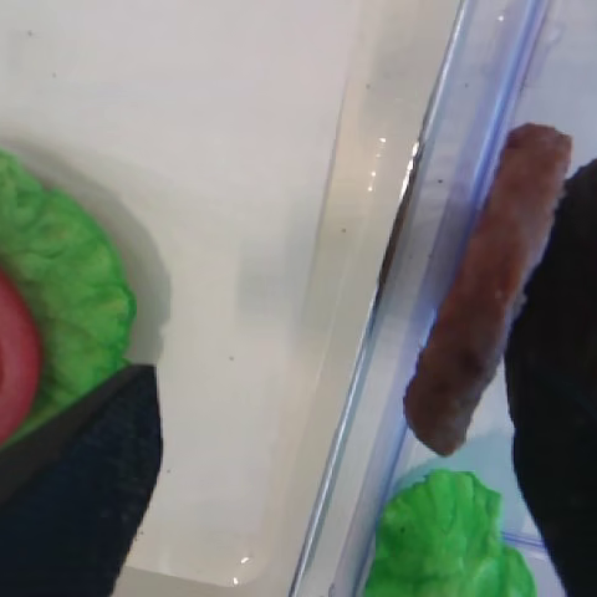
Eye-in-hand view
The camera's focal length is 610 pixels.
The side offset from the fingertips to the lettuce at (439,546) works out to 0.04 metres right.
From the current fingertip position, the patty at (462,355) is reached by moving 0.03 metres right, 0.01 metres up and 0.01 metres forward.
The approach-axis offset between the TCP and the lettuce at (439,546) is 0.07 metres.
